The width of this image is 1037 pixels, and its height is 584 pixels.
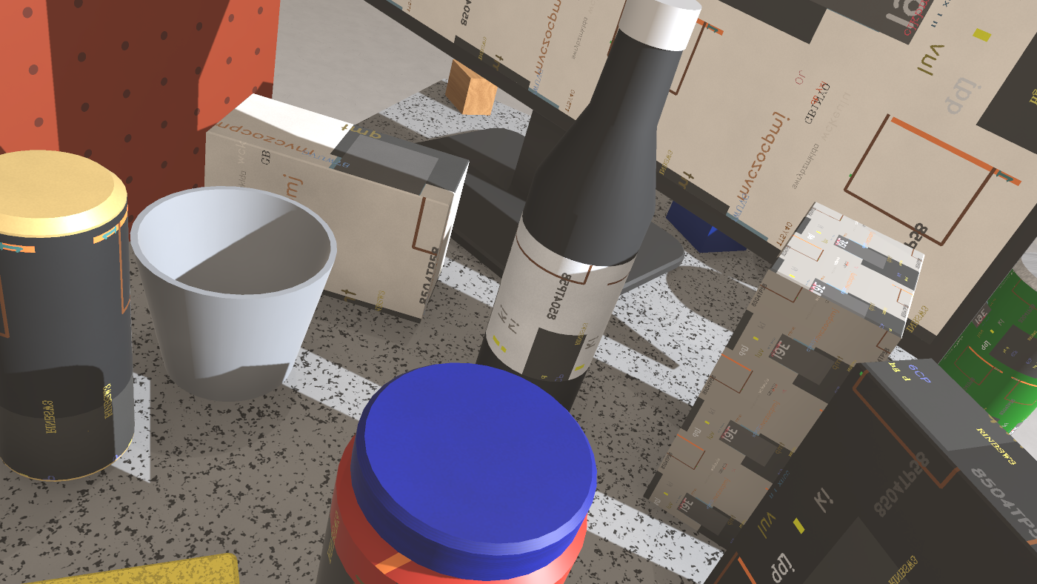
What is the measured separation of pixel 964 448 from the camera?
0.797ft

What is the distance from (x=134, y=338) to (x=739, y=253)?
46.5 cm

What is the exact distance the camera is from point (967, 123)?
1.282 feet

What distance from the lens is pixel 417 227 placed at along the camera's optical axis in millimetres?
438

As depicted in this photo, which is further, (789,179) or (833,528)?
(789,179)

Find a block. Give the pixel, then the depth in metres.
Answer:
(469, 90), 0.722 metres

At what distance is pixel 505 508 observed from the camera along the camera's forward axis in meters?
0.201

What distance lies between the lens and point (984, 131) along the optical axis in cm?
38.7

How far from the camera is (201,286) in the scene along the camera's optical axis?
1.364 ft

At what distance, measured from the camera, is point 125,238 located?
290 mm

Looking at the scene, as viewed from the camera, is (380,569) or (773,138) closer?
(380,569)

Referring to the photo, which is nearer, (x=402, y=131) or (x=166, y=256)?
(x=166, y=256)

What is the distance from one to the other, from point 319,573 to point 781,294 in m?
0.211

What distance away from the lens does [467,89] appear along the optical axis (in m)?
0.722

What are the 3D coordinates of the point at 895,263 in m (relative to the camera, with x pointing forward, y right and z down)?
(0.362, 0.175, -0.013)

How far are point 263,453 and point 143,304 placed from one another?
12.4cm

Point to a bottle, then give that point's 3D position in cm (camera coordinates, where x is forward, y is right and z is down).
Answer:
[588,210], at (34.7, 3.1, -3.6)

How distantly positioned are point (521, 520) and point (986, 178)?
12.79 inches

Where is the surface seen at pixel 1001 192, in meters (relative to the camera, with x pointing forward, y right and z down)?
(0.390, 0.241, -0.050)
